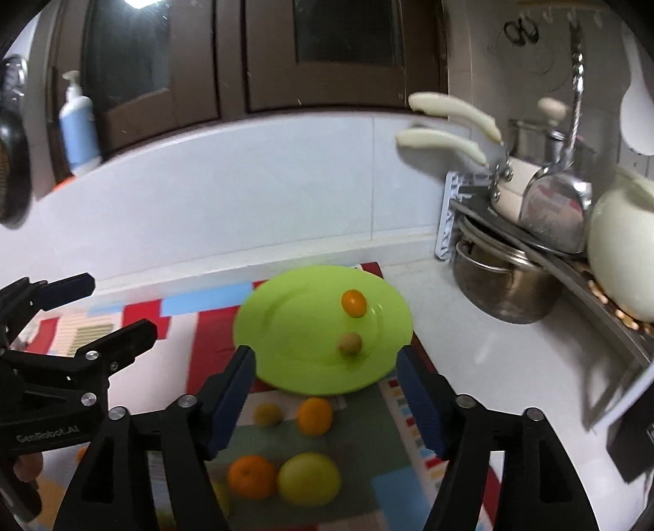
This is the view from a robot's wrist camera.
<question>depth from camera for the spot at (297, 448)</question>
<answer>around 7.7 inches</answer>
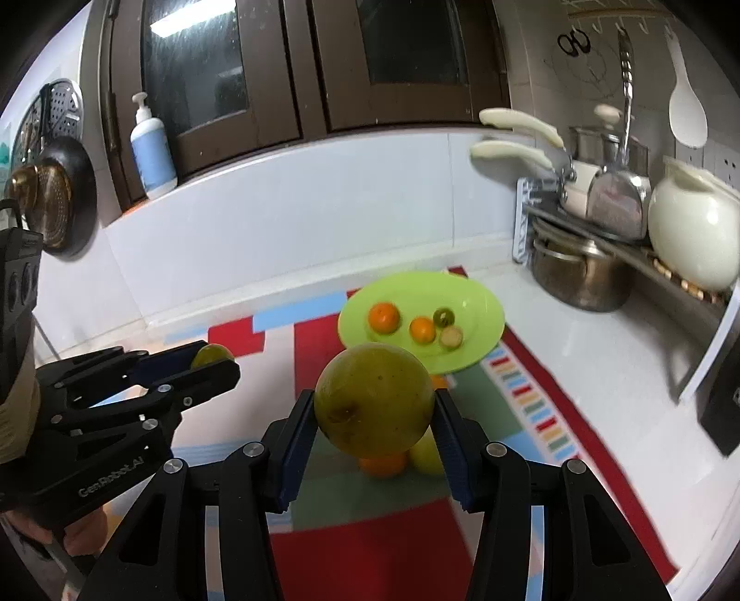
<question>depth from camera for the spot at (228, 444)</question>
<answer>around 10.3 inches</answer>
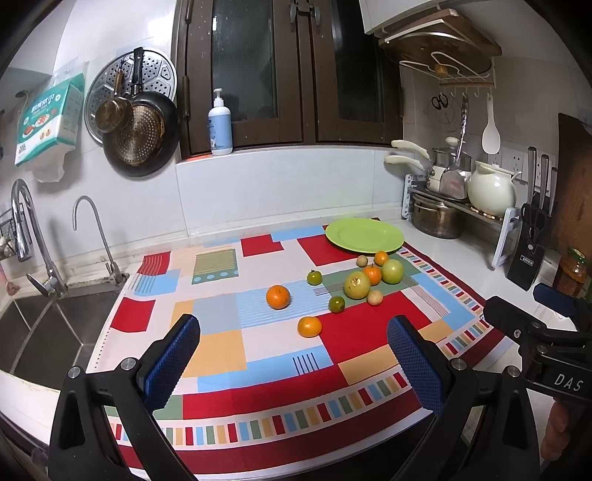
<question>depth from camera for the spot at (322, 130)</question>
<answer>around 25.2 inches</answer>
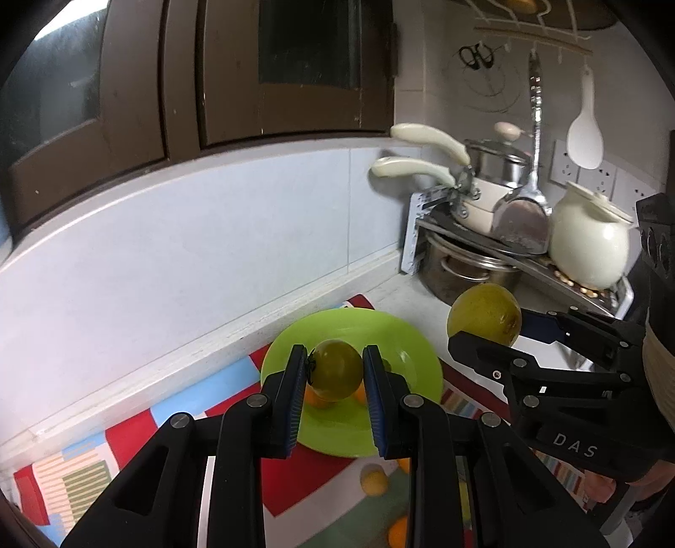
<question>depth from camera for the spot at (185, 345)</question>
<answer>around 10.8 inches</answer>
